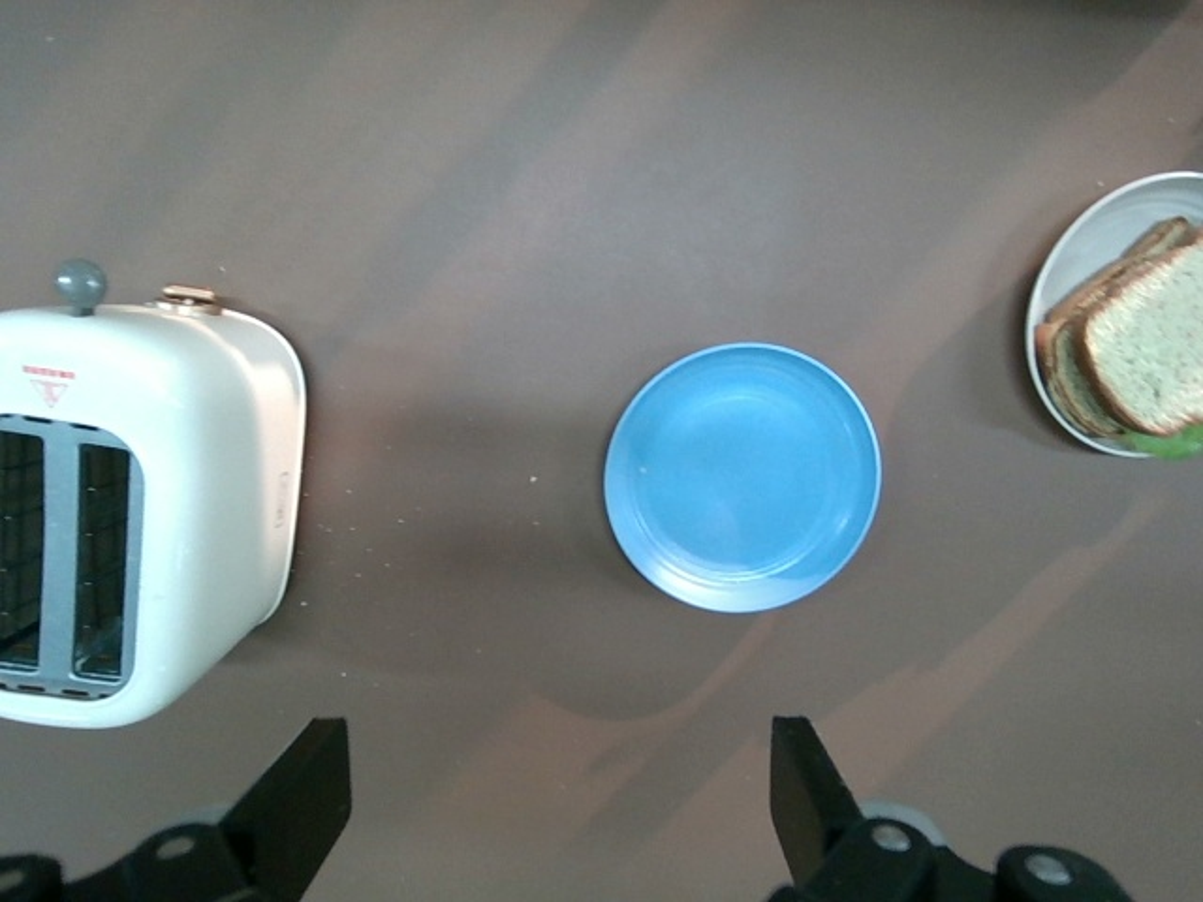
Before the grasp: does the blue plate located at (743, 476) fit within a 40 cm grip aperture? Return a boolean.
true
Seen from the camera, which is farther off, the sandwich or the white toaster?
the sandwich
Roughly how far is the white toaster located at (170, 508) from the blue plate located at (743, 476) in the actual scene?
37 cm
